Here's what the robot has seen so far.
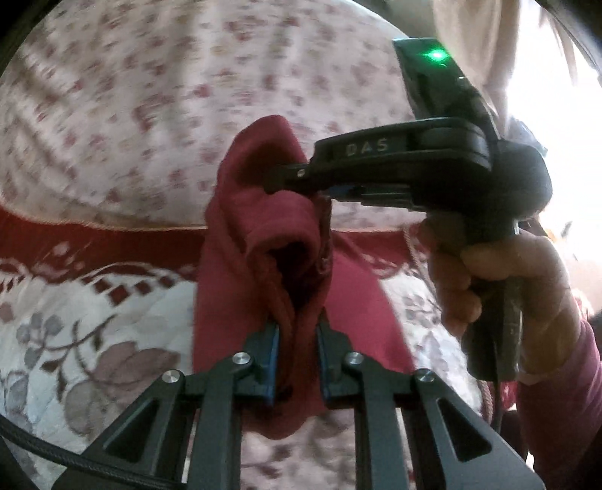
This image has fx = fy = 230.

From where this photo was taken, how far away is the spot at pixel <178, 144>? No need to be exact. ~29cm
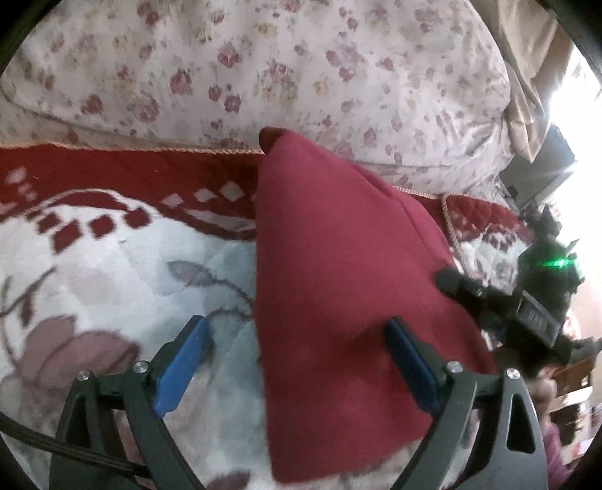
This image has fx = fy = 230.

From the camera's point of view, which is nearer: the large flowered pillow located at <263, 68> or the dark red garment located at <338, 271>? The dark red garment
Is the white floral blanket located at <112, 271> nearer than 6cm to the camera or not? No
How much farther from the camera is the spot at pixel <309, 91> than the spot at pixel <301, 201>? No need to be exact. ~9cm
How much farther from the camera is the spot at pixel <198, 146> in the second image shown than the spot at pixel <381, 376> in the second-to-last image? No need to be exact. 17cm
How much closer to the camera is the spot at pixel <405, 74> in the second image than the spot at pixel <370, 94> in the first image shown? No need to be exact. 12cm
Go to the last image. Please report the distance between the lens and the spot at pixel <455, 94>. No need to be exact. ~33cm
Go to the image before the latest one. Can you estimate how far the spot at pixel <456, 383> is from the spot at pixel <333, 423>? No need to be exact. ~23cm
